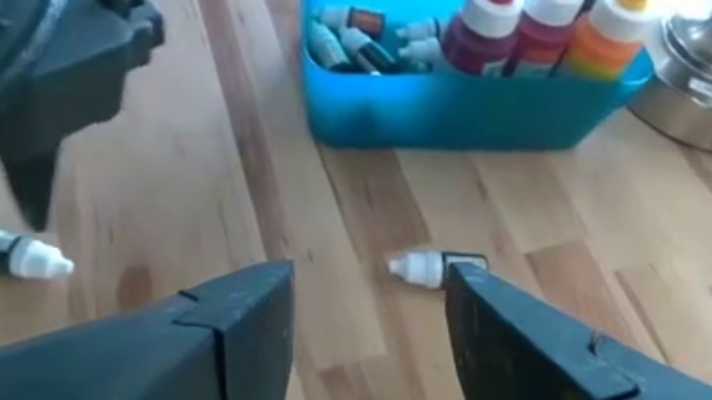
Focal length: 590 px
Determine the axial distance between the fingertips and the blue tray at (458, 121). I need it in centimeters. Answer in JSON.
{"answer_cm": 21.5}
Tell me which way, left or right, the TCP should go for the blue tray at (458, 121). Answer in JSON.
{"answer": "right"}
